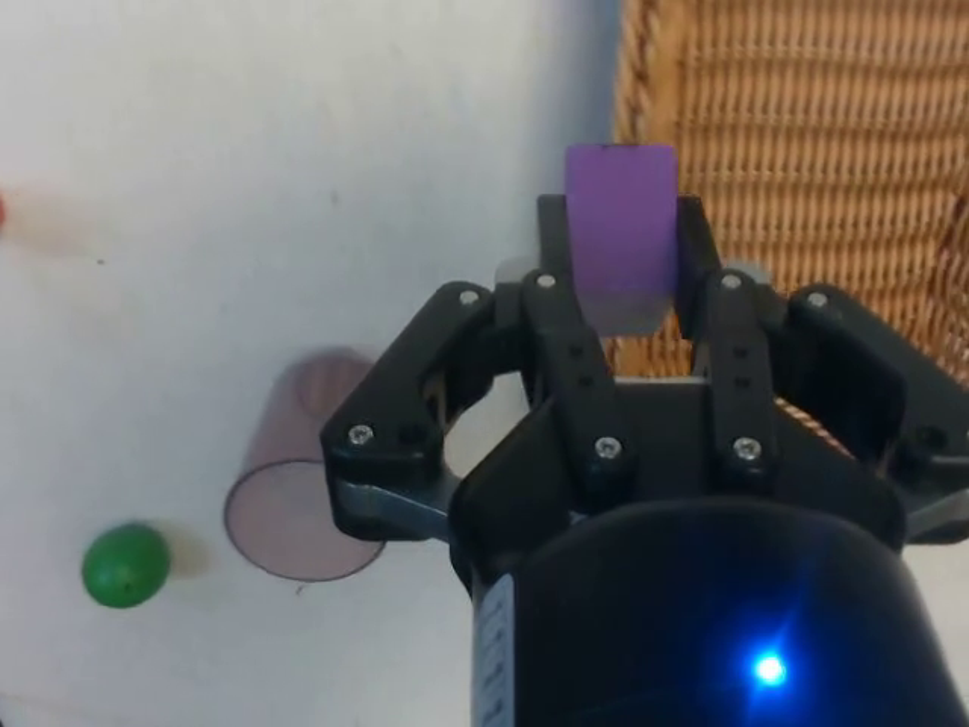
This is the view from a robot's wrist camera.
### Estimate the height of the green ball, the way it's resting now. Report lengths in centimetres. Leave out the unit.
3.9

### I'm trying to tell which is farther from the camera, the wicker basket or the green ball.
green ball

